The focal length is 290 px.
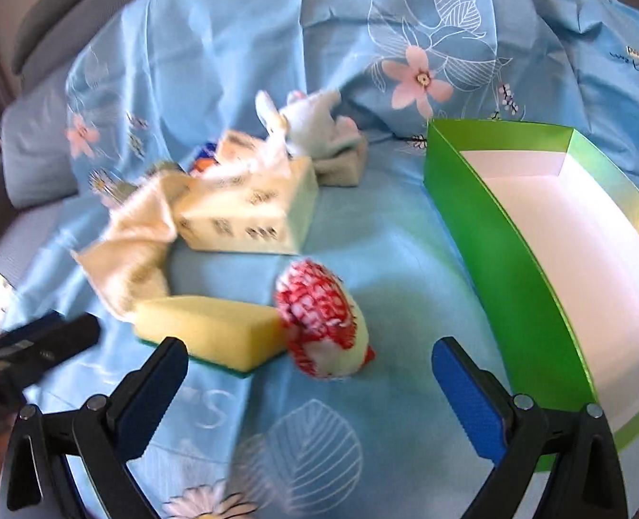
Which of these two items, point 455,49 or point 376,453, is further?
point 455,49

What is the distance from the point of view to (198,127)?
1.299 feet

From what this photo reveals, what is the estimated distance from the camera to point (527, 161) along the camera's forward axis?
9.36 inches

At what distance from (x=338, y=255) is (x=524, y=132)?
0.224 meters

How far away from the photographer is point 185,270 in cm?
26.3

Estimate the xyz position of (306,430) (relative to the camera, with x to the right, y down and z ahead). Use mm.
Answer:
(-7, 103, 155)

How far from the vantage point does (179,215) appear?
0.245 m

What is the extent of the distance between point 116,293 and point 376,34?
0.395 metres

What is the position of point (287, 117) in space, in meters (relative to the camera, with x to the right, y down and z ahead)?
(-0.031, -0.139, 0.262)

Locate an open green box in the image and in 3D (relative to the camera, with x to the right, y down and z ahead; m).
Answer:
(493, 269), at (0.111, 0.007, 0.164)

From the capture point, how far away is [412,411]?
0.499 ft

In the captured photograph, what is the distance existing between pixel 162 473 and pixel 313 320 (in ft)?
0.511

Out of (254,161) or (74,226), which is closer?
(254,161)

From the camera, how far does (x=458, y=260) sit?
0.706 ft

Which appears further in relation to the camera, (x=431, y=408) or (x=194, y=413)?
(x=194, y=413)

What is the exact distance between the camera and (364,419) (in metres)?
0.154

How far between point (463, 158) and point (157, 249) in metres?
0.270

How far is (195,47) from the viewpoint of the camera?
31.5 centimetres
